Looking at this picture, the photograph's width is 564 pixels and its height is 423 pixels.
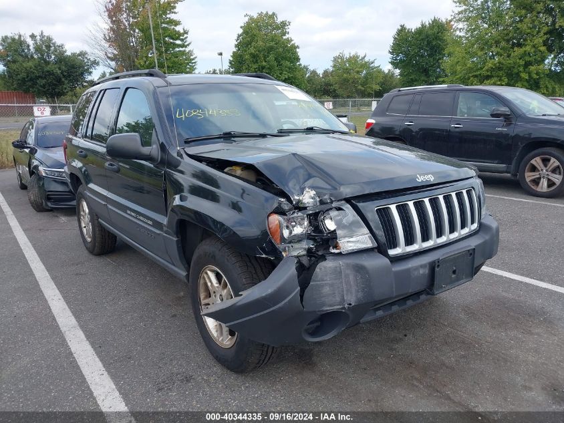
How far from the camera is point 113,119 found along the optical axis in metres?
4.27

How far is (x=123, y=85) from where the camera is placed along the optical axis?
422 cm

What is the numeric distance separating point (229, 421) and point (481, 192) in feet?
7.39

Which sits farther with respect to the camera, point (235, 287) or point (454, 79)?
point (454, 79)

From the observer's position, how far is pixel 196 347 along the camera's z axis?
3252 mm

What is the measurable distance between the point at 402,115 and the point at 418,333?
22.3 feet

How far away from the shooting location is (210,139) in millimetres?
3428

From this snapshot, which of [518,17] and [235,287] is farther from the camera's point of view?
[518,17]

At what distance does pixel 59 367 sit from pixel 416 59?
69037mm

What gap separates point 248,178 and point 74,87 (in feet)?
193

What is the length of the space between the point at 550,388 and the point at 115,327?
9.95 ft

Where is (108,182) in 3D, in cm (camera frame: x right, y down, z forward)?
(-166, -28, 438)

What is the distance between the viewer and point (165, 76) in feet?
12.8

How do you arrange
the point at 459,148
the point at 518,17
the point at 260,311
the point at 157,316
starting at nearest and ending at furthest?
the point at 260,311 → the point at 157,316 → the point at 459,148 → the point at 518,17

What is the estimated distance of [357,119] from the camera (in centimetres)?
3104

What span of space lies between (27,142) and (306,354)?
7.99 meters

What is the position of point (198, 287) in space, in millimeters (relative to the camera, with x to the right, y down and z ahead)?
(-545, 499, 2996)

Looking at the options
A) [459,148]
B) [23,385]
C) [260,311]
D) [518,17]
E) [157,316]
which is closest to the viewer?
[260,311]

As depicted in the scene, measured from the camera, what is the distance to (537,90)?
24709 millimetres

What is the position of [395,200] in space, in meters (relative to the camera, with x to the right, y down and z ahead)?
(0.64, -0.06, 2.58)

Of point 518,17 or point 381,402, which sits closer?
point 381,402

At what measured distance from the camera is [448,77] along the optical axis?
2679 cm

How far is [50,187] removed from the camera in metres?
7.43
